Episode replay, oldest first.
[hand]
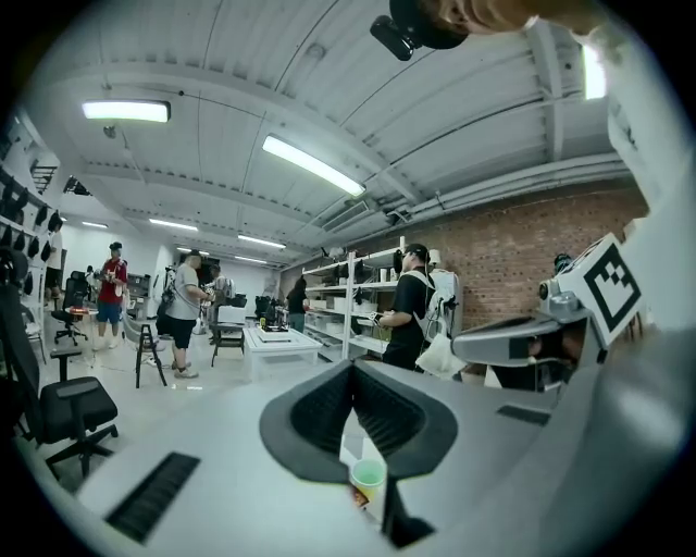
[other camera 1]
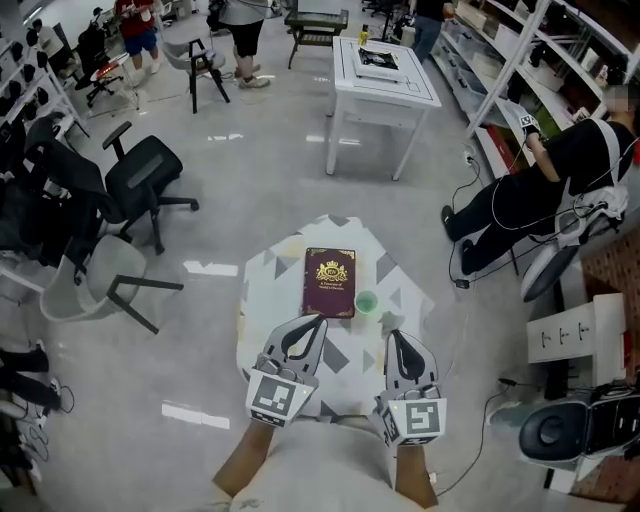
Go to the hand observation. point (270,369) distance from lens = 4 ft
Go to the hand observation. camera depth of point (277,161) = 6 ft
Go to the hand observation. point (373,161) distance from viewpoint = 5 ft
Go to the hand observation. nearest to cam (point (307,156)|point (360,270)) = point (307,156)
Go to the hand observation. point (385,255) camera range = 7 ft
